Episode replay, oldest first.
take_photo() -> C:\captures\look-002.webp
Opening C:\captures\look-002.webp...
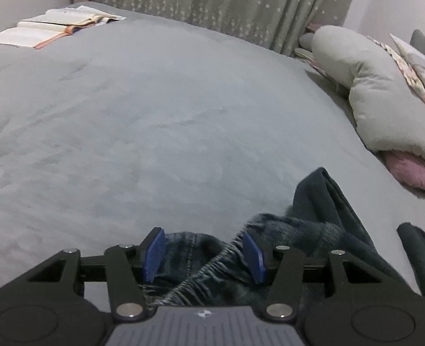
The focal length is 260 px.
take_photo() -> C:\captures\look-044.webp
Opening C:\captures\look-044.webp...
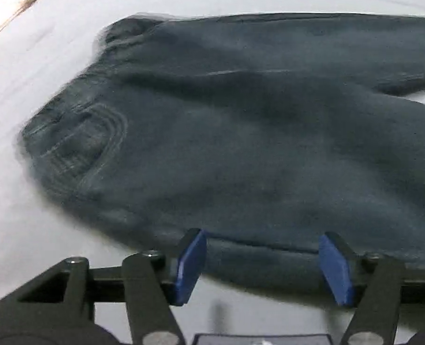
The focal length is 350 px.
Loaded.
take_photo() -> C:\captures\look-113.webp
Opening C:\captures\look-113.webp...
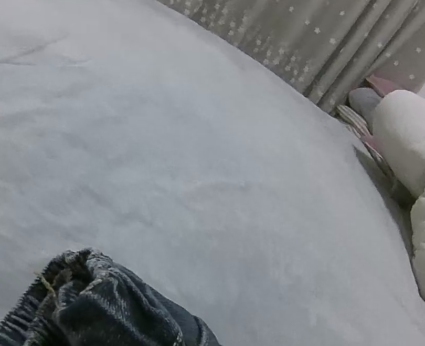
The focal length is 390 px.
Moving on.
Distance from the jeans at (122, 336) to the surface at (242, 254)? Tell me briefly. Straight line: 27.5 cm.
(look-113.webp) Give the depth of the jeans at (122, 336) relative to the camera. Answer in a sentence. Its depth is about 12.7 cm.
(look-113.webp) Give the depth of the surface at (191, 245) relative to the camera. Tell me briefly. Around 35.6 cm.
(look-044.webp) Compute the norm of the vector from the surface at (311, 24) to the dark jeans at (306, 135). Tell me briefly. Approximately 24.3 cm.
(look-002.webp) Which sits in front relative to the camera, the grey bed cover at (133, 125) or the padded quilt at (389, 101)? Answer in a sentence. The grey bed cover is closer.
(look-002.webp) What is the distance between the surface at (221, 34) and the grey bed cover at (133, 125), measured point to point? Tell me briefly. Looks like 110.8 cm.
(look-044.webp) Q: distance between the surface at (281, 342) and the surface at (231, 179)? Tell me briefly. 17.6 cm or so.
